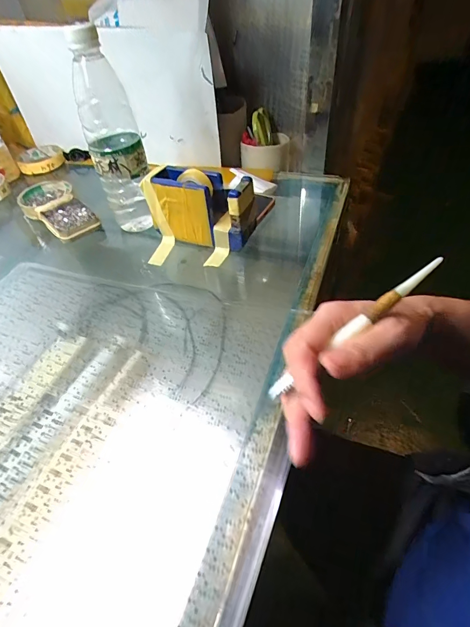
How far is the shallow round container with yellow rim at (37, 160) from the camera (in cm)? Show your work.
Edge pixels: (18, 167), (63, 154)
True span ≈ 9.3 cm
Span in the image = √((63 - 18)² + (167 - 154)²) = 47 px
Focal length ≈ 360 px
Depth = focal length · true span / span in the image = 360 · 9.3 / 47 = 71.2 cm
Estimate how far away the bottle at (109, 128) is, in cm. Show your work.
Edge pixels: (78, 26), (142, 231)
True span ≈ 26.8 cm
Span in the image = √((142 - 78)² + (231 - 26)²) = 215 px
Depth = focal length · true span / span in the image = 360 · 26.8 / 215 = 44.9 cm
